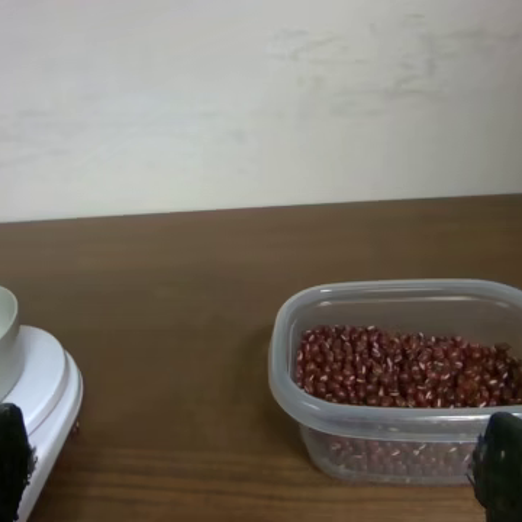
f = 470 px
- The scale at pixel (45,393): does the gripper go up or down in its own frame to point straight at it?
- Go down.
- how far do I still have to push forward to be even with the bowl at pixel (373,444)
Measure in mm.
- Around 107 mm forward.
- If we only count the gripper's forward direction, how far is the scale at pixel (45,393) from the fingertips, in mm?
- Roughly 169 mm.
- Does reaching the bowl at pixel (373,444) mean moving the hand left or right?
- Hmm, right.
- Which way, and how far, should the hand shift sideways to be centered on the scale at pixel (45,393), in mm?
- My estimate is 140 mm left.
